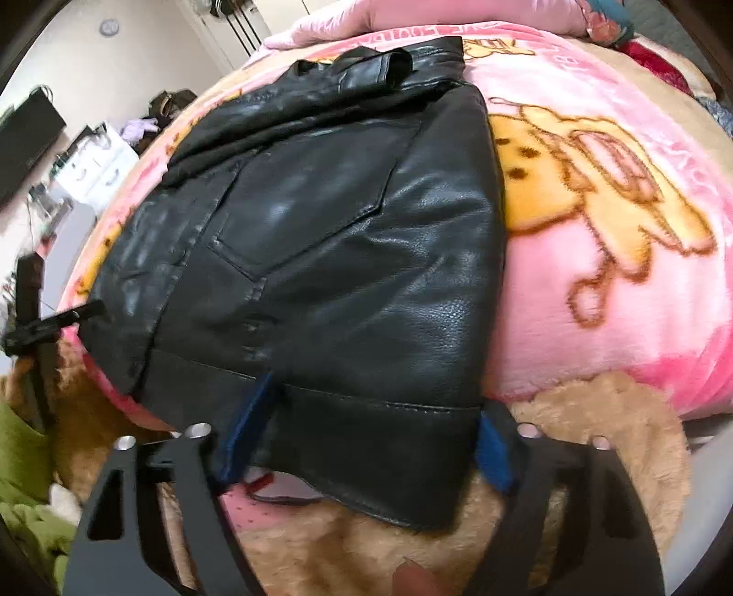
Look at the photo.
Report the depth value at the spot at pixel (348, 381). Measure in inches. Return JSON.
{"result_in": 3.8}
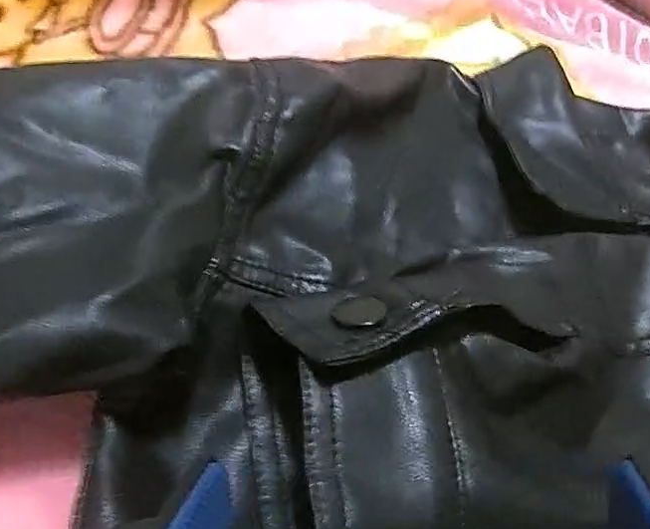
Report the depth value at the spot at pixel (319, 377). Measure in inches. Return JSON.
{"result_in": 6.4}
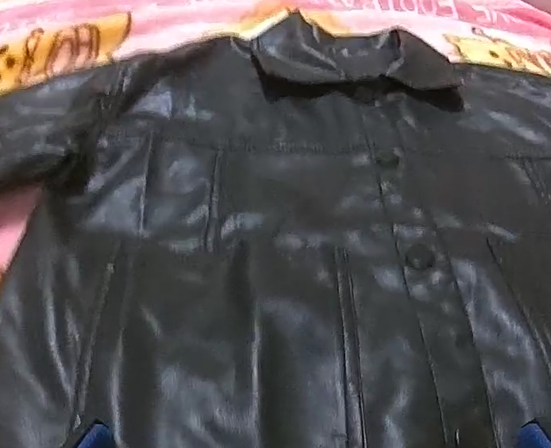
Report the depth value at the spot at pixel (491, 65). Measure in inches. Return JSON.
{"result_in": 19.3}
